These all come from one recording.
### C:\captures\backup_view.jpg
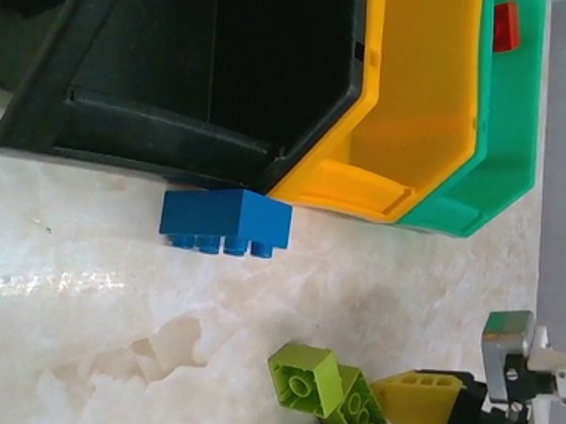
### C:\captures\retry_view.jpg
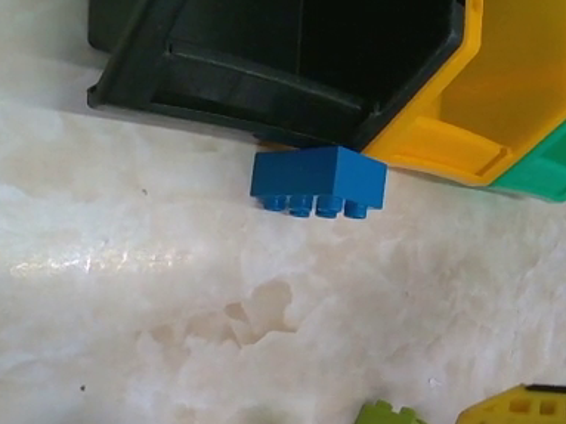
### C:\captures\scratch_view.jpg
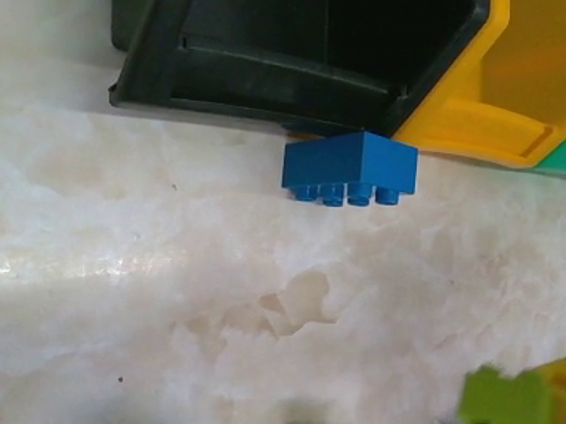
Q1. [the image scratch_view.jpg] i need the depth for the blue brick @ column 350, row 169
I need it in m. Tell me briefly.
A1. About 0.221 m from the camera.

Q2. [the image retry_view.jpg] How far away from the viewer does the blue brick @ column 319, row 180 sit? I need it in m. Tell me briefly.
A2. About 0.225 m.

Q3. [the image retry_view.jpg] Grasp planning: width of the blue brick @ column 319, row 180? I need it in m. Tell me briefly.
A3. I'd put it at 0.026 m.

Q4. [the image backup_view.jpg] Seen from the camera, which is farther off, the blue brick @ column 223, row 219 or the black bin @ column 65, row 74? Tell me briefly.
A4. That would be the blue brick.

